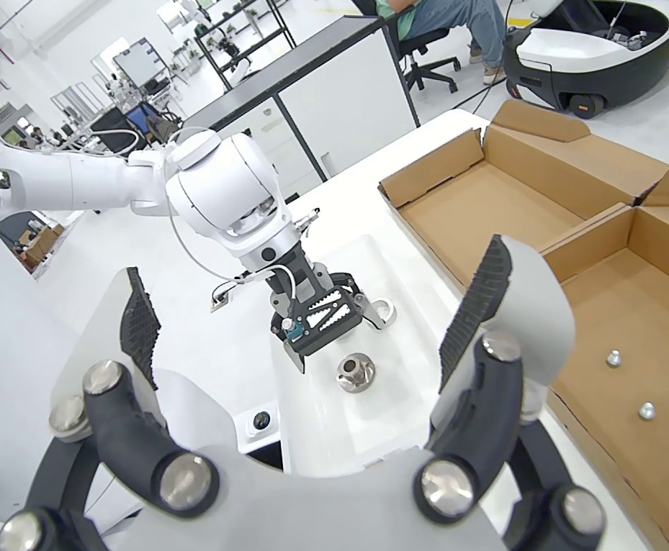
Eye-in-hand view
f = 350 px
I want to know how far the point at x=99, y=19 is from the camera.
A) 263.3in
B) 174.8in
B) 174.8in
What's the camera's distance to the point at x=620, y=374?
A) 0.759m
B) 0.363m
B) 0.363m
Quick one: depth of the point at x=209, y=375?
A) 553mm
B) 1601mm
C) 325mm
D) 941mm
B) 1601mm
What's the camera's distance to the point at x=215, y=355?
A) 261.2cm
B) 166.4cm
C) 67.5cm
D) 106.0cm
B) 166.4cm
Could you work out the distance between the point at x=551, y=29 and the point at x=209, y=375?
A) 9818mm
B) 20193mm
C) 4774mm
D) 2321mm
D) 2321mm
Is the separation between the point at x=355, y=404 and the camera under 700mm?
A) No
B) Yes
B) Yes
